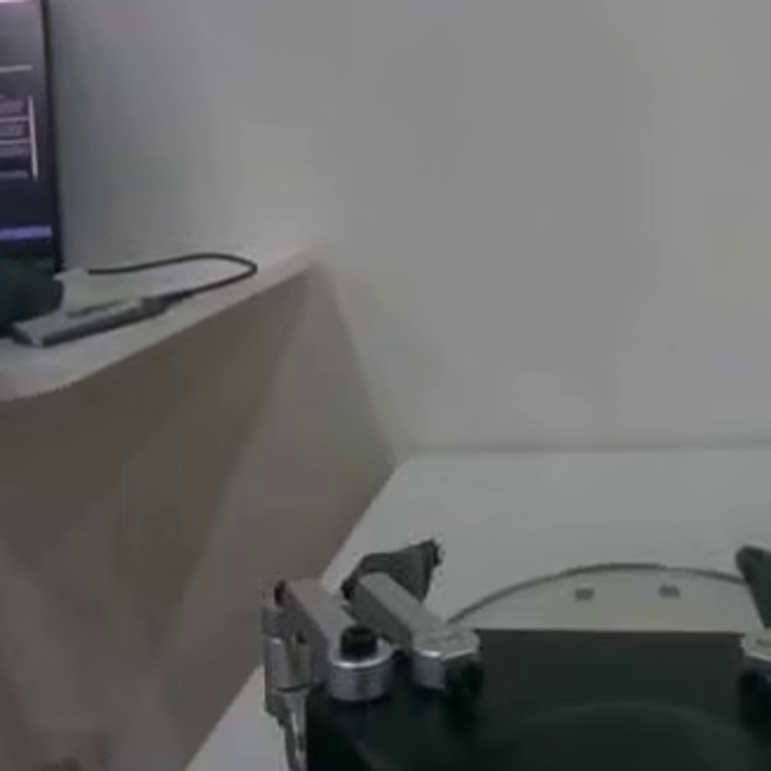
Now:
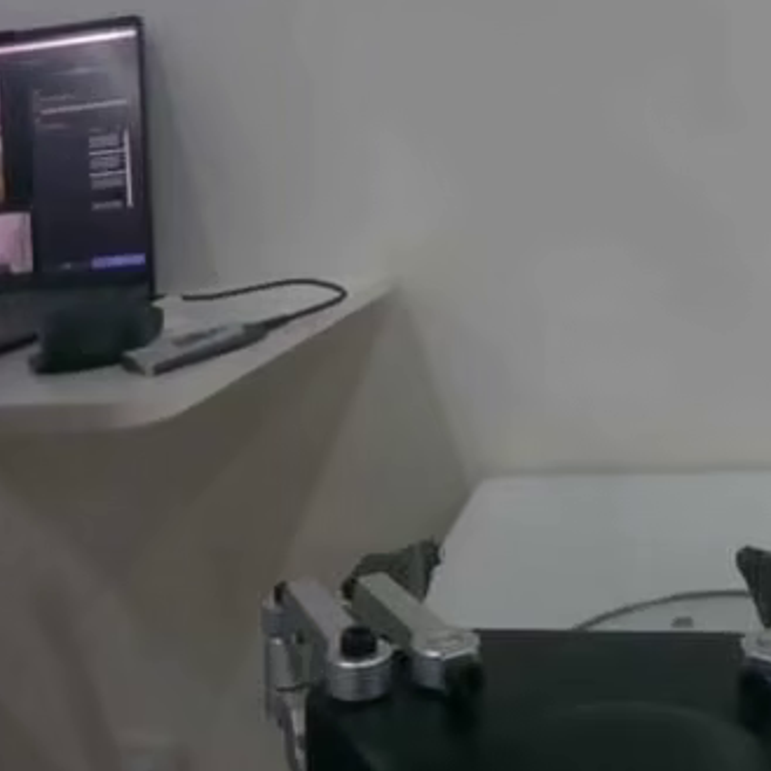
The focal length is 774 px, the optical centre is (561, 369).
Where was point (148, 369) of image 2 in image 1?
[37, 340]
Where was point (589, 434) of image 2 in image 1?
[509, 412]
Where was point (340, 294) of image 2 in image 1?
[250, 268]
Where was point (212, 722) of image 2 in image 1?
[133, 704]
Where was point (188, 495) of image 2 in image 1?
[104, 474]
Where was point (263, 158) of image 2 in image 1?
[177, 129]
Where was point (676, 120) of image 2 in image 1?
[592, 100]
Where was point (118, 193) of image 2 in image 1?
[22, 162]
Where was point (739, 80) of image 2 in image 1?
[654, 62]
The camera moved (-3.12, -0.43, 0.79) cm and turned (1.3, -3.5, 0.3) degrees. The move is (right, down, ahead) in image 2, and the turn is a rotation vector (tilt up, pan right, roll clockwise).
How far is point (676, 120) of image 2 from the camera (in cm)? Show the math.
Match in image 1: (592, 100)
Lens distortion: small
Corrected for the turn = (592, 100) rotated by (-1.3, 3.5, -0.3) degrees = (638, 118)
Parallax in x = 638 - 676 = -38 px
Pixels from centre = 638 - 561 = 77 px
Depth = (focal length * move right - pixels from centre * move ahead) / parallax = (774 * (-3.12) - 77 * 0.79) / (-38) = (-2414.88 - 60.83) / (-38) = -2475.71 / (-38) = 65.2 cm
